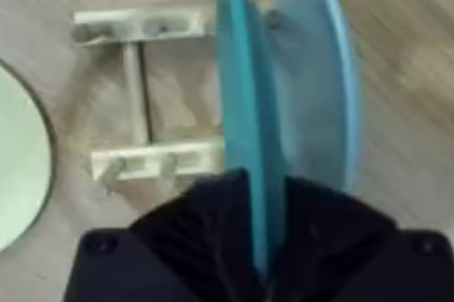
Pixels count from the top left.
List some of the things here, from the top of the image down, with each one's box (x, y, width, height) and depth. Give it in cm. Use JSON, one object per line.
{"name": "wooden block", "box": [71, 7, 142, 39], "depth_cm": 31.0}
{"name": "wooden block", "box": [89, 138, 134, 48], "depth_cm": 32.7}

